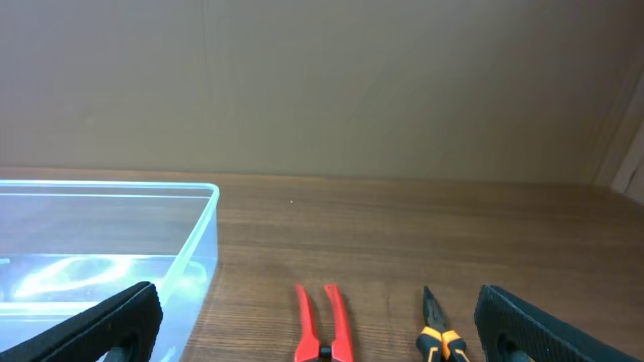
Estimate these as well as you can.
- When the orange-and-black pliers @ x=441, y=333 is moved to the red pliers @ x=342, y=327, does it go right or left in the photo?
[A] left [B] right
- A
- Does moving the gripper forward 200 millimeters result in the fingertips passing the red pliers @ x=342, y=327?
[A] Yes [B] No
- A
- Considering only down and up in the image, which one brings the gripper closer to the red pliers @ x=342, y=327?
[A] up [B] down
- B
